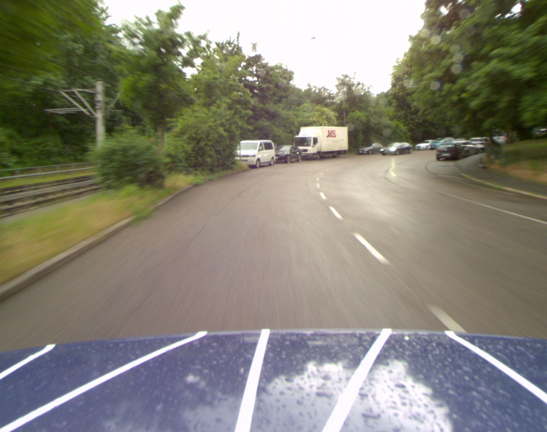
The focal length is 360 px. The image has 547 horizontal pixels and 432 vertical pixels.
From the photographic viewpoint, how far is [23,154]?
26.0m

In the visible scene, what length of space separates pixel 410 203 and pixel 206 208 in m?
5.74

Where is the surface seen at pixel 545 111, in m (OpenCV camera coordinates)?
(9.53, -3.68, 12.37)

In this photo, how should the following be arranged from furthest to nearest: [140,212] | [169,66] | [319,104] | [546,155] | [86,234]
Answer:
[319,104] → [546,155] → [169,66] → [140,212] → [86,234]

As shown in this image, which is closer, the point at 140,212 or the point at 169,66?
the point at 140,212

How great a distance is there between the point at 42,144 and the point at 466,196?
96.1 ft

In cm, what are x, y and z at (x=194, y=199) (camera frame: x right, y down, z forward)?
(-256, -55, 1160)

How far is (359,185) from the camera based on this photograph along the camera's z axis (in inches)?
586

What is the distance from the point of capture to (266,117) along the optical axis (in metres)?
38.9

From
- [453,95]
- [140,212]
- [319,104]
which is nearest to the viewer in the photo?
[140,212]

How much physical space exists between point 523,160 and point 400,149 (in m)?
23.4

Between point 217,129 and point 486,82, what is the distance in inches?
468

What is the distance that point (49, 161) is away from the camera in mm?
27929

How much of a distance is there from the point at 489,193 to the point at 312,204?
253 inches

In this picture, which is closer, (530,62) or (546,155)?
(530,62)

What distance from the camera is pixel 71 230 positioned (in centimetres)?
621

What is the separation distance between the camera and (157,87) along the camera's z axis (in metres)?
12.1

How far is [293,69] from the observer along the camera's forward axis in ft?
183

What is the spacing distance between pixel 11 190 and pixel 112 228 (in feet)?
48.4

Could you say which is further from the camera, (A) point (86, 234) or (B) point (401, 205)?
(B) point (401, 205)

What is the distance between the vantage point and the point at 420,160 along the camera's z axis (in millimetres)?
29518

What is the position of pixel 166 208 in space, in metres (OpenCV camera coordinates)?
(-2.98, -0.23, 9.92)

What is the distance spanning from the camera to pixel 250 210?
31.4 ft
